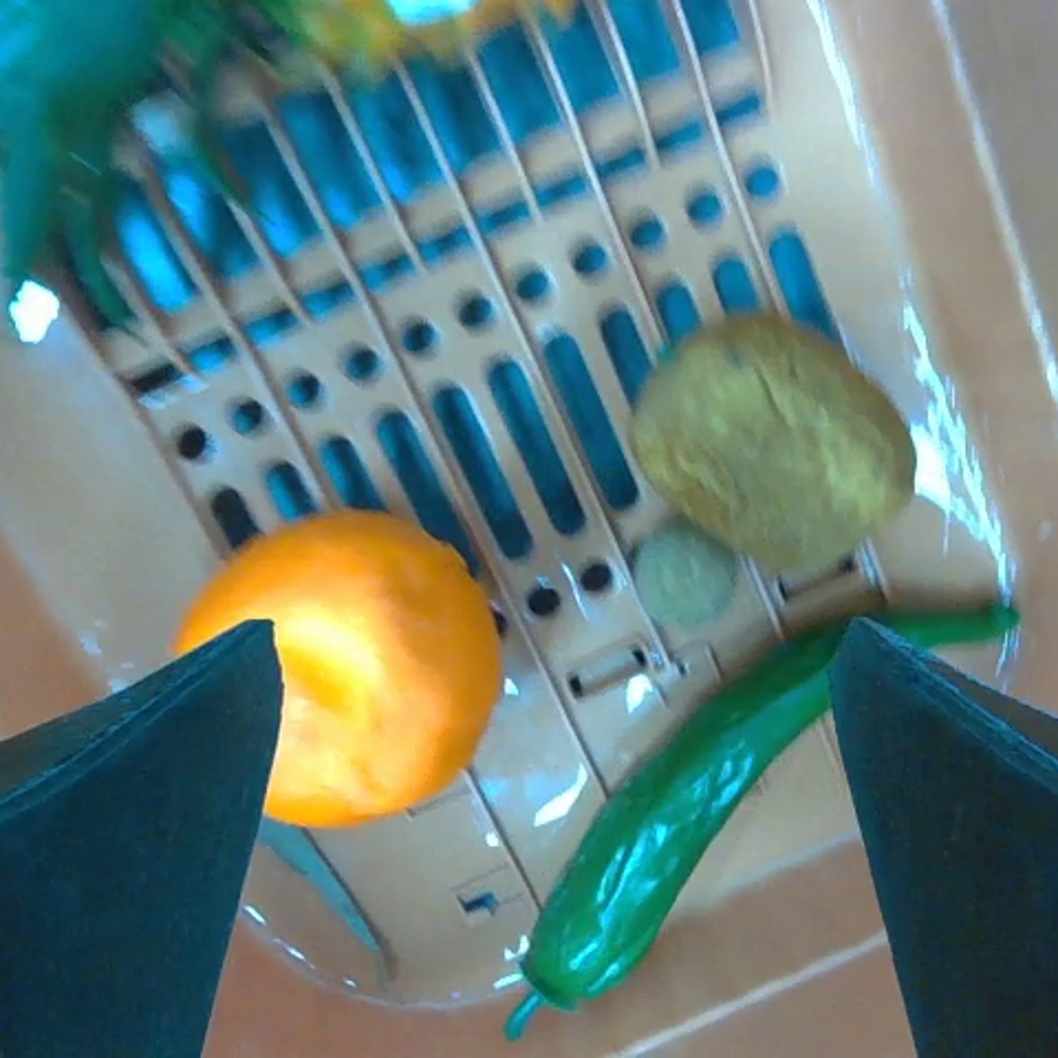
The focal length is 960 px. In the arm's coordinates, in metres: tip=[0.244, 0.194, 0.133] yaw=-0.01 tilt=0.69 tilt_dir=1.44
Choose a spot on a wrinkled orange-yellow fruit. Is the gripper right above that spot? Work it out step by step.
Wrinkled orange-yellow fruit: at (366, 594)
Spot straight below the gripper: (521, 513)
Error right in the image ~ -0.036 m
Error up in the image ~ -0.007 m
Image right, in the arm's axes = (cos(yaw), sin(yaw)) = (cos(-0.01), sin(-0.01)) = (1.000, -0.010)
Image up, in the arm's axes = (-sin(yaw), cos(yaw)) = (0.010, 1.000)
Move = error right * image right + error up * image up = -0.036 * (1.000, -0.010) + (-0.007) * (0.010, 1.000) = (-0.036, -0.007) m
Target = tip + move = (0.244, 0.194) + (-0.036, -0.007) = (0.208, 0.187) m
Distance to move = sqrt((-0.036)**2 + (-0.007)**2) = 0.037 m
Lined up (within 0.02 m)? 0.037 >= 0.02, so no
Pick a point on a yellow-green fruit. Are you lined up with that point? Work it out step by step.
Yellow-green fruit: at (768, 430)
Spot straight below the gripper: (521, 513)
Error right in the image ~ 0.053 m
Error up in the image ~ 0.026 m
Image right, in the arm's axes = (cos(yaw), sin(yaw)) = (cos(-0.01), sin(-0.01)) = (1.000, -0.010)
Image up, in the arm's axes = (-sin(yaw), cos(yaw)) = (0.010, 1.000)
Move = error right * image right + error up * image up = 0.053 * (1.000, -0.010) + 0.026 * (0.010, 1.000) = (0.053, 0.025) m
Target = tip + move = (0.244, 0.194) + (0.053, 0.025) = (0.297, 0.219) m
Distance to move = sqrt(0.053**2 + 0.025**2) = 0.059 m
Lined up (within 0.02 m)? 0.059 >= 0.02, so no
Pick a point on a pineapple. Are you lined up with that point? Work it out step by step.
Pineapple: at (9, 78)
Spot straight below the gripper: (521, 513)
Error right in the image ~ -0.096 m
Error up in the image ~ 0.093 m
Image right, in the arm's axes = (cos(yaw), sin(yaw)) = (cos(-0.01), sin(-0.01)) = (1.000, -0.010)
Image up, in the arm's axes = (-sin(yaw), cos(yaw)) = (0.010, 1.000)
Move = error right * image right + error up * image up = -0.096 * (1.000, -0.010) + 0.093 * (0.010, 1.000) = (-0.095, 0.094) m
Target = tip + move = (0.244, 0.194) + (-0.095, 0.094) = (0.149, 0.288) m
Distance to move = sqrt((-0.095)**2 + 0.094**2) = 0.134 m
Lined up (within 0.02 m)? 0.134 >= 0.02, so no
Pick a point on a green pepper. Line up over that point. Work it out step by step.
Green pepper: at (664, 814)
Spot straight below the gripper: (521, 513)
Error right in the image ~ 0.035 m
Error up in the image ~ -0.076 m
Image right, in the arm's axes = (cos(yaw), sin(yaw)) = (cos(-0.01), sin(-0.01)) = (1.000, -0.010)
Image up, in the arm's axes = (-sin(yaw), cos(yaw)) = (0.010, 1.000)
Move = error right * image right + error up * image up = 0.035 * (1.000, -0.010) + (-0.076) * (0.010, 1.000) = (0.034, -0.076) m
Target = tip + move = (0.244, 0.194) + (0.034, -0.076) = (0.278, 0.118) m
Distance to move = sqrt(0.034**2 + (-0.076)**2) = 0.083 m
Already lined up (within 0.02 m)? 0.083 >= 0.02, so no
